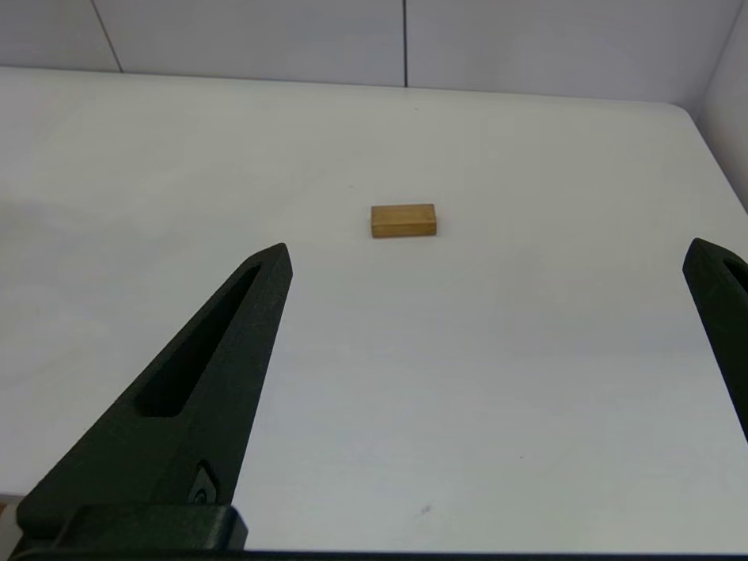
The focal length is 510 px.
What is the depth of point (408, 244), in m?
0.45
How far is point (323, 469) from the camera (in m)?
0.30
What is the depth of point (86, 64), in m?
0.69
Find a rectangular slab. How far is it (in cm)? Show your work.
Position in the image: (404, 220)
Opposite edges: (370, 222), (435, 219)
Apparent span = sqrt((435 - 370)^2 + (222 - 219)^2) = 65 px
True span ≈ 5.7 cm
Distance from the camera = focal length * true span / apparent span = 510 * 5.7 / 65 = 44.7 cm
